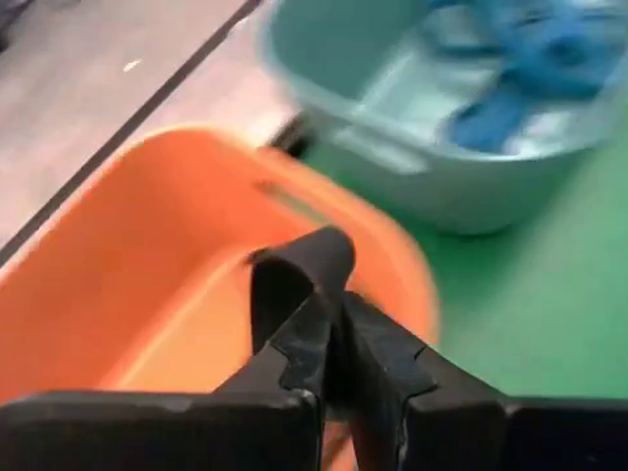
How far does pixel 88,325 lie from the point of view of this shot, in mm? 257 mm.
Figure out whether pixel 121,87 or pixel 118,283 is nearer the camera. Pixel 118,283.
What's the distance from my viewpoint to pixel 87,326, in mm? 258 mm.
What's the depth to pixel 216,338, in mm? 290 mm.
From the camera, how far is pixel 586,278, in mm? 261 mm.
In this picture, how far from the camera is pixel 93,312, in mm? 256 mm.
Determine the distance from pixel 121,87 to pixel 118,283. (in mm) 1850 mm.
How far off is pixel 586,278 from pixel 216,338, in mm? 238 mm.
